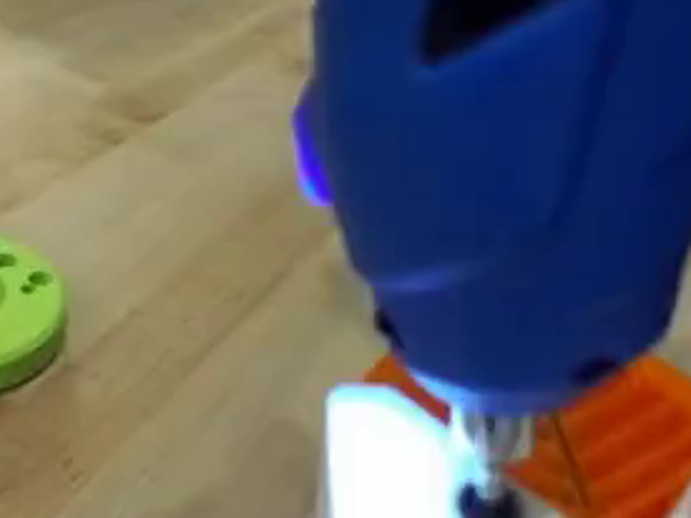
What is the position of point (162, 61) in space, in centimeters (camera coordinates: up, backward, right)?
(13.7, -63.2, -12.8)

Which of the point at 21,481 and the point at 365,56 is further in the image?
the point at 21,481

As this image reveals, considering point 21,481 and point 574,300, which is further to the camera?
point 21,481

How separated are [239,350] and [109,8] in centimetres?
37.4

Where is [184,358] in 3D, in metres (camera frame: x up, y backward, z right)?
(-0.044, -0.402, -0.072)

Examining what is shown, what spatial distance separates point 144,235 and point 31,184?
7.0 centimetres

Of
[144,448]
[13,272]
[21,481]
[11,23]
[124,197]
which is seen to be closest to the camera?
[21,481]

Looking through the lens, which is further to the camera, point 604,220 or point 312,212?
point 312,212

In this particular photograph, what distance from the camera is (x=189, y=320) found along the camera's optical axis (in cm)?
42.3

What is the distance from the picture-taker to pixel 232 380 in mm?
399

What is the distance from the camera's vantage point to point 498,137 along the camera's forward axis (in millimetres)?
108

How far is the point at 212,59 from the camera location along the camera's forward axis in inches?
25.74

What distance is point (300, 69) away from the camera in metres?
0.67

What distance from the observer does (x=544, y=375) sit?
12.8cm

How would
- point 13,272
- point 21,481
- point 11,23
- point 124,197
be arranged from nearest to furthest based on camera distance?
point 21,481 → point 13,272 → point 124,197 → point 11,23

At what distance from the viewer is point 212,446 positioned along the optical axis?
0.37 m

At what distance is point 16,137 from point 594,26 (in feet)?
1.53

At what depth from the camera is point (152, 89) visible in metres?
0.59

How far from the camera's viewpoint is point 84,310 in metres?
0.41

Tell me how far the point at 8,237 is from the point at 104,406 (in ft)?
0.40

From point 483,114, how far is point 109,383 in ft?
0.99

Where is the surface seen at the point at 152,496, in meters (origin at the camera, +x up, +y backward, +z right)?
(-0.090, -0.339, -0.073)
